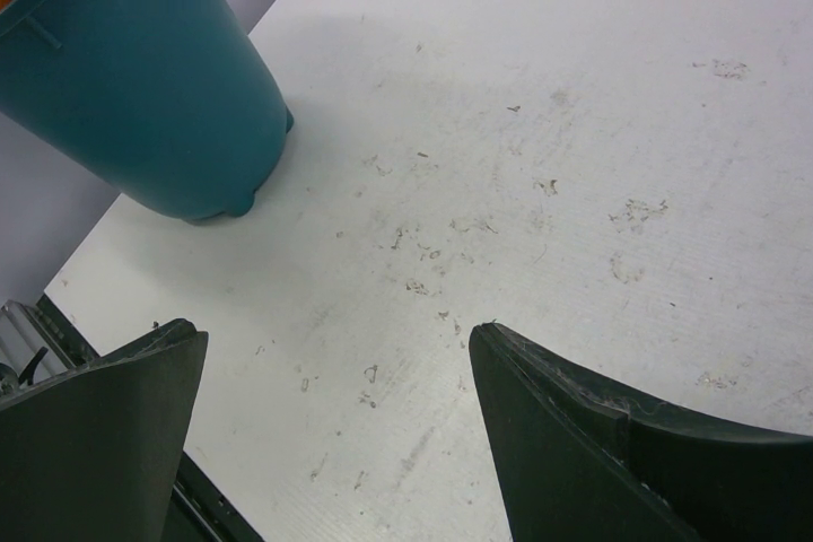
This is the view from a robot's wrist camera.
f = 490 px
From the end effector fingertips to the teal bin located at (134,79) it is 0.320 meters.
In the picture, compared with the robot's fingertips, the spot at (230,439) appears lower.
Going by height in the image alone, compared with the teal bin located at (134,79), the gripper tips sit lower.
